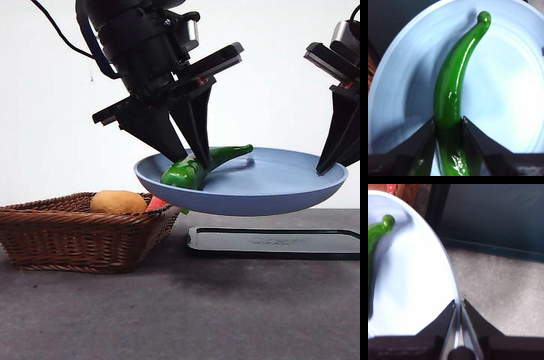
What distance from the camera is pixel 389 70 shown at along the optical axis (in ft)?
0.375

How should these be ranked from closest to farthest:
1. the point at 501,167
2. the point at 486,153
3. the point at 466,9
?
the point at 501,167 < the point at 486,153 < the point at 466,9

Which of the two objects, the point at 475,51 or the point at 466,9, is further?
the point at 475,51

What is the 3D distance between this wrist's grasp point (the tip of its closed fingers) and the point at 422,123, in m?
0.028

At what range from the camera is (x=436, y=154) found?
0.462ft

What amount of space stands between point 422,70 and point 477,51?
2.28 inches

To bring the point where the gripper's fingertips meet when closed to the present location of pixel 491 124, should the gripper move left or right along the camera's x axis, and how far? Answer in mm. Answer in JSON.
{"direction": "right", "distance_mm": 42}

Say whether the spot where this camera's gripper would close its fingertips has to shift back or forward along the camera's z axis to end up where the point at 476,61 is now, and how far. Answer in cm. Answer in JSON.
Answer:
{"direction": "forward", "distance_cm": 3.1}

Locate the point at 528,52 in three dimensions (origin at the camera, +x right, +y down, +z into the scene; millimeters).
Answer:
(78, -38, 184)

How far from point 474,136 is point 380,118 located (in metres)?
0.067

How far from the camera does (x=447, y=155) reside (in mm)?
122

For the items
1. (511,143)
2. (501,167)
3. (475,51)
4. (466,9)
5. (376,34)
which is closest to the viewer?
(501,167)

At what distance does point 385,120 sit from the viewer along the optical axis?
120 mm

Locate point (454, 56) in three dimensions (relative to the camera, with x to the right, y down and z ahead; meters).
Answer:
(-0.001, -0.023, 0.122)

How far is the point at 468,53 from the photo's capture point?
0.125 meters

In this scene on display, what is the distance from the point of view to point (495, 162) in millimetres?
64

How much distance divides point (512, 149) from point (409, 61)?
0.457 ft

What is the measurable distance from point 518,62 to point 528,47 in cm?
1.8

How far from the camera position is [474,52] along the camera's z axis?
16.1 cm

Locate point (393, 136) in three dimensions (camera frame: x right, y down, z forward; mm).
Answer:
(-48, 38, 127)

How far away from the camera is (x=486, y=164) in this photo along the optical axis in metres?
0.073

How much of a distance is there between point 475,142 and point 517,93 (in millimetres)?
117

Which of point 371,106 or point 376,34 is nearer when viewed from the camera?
point 371,106

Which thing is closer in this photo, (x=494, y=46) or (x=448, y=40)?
(x=448, y=40)

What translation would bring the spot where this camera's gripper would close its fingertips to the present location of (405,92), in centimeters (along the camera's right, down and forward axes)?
(-3.5, -2.3, 0.0)

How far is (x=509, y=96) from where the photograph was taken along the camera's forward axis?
18.5cm
